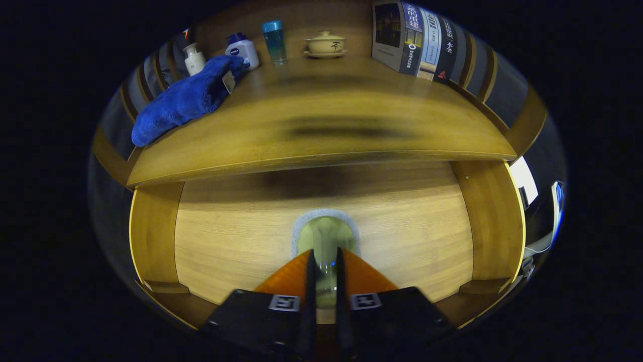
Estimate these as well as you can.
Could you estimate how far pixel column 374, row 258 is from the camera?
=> 6.9 in
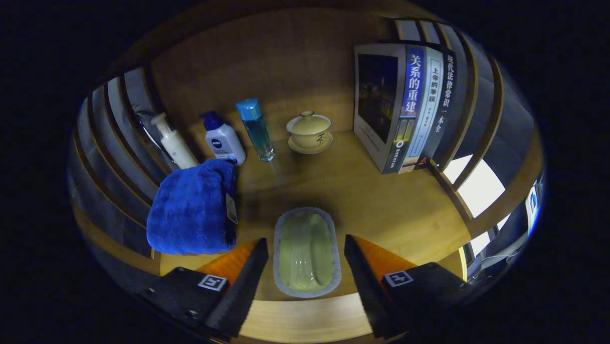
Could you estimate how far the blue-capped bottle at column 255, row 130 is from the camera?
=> 10.4 in
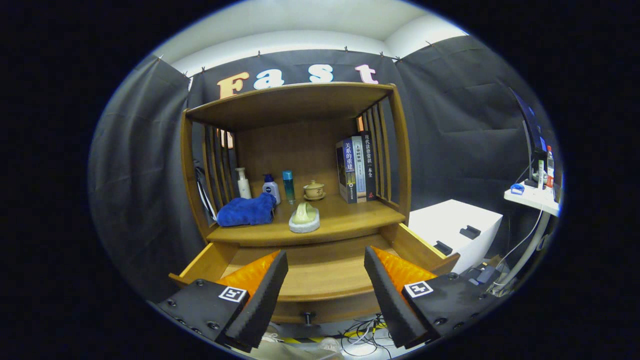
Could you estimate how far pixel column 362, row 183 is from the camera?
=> 21.3 in
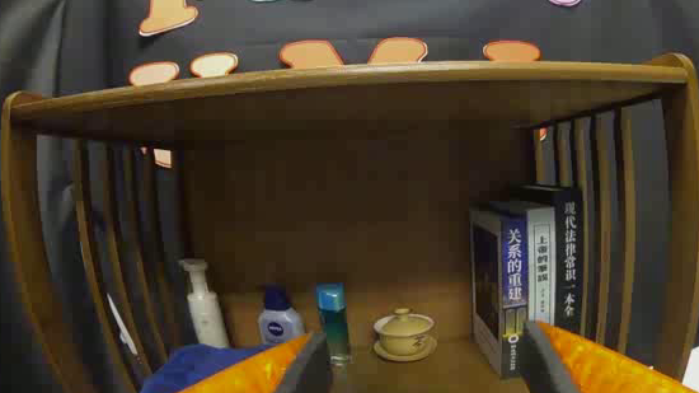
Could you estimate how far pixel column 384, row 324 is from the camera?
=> 22.0 in
